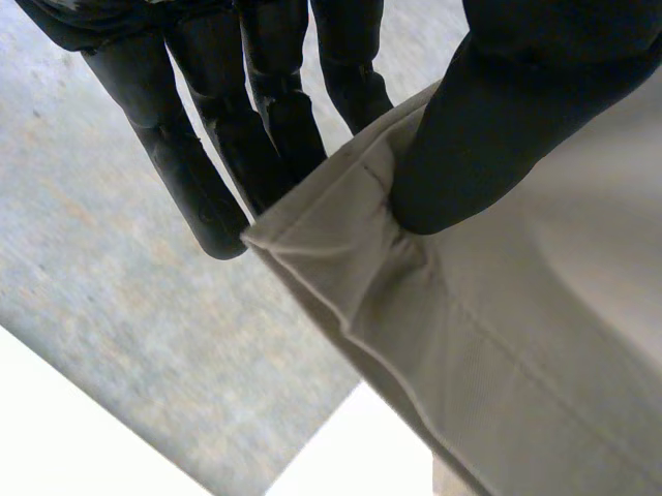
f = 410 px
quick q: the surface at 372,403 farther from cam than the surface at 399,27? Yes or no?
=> No
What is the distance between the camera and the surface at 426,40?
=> 79.6 centimeters
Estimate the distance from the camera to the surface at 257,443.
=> 74.7 centimeters
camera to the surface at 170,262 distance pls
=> 72.0 centimeters
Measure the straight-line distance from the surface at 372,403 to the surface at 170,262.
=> 42.9 centimeters
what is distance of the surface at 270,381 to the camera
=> 75.0 centimeters
